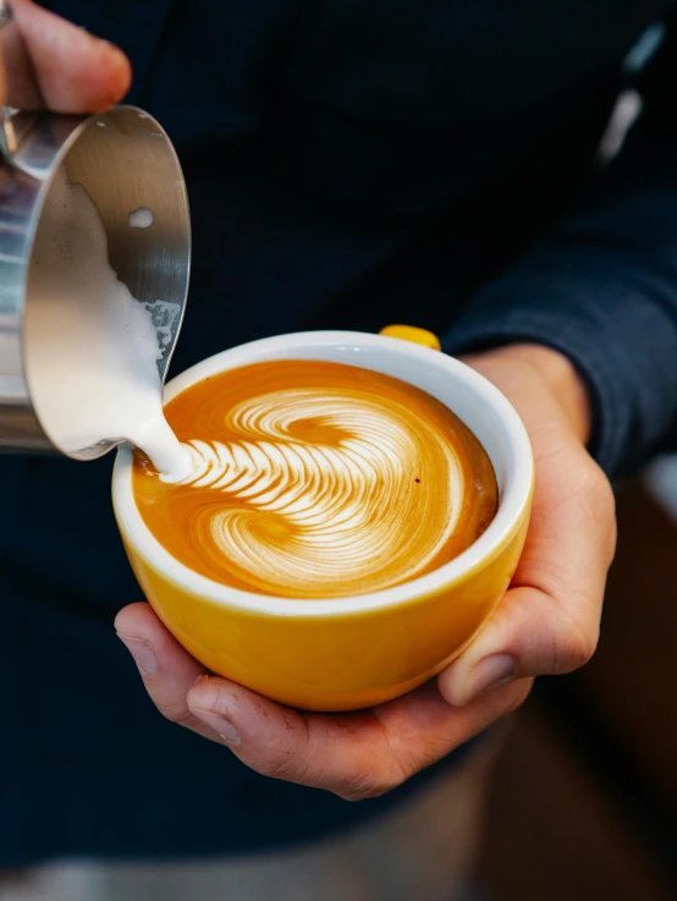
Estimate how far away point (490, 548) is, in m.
0.33
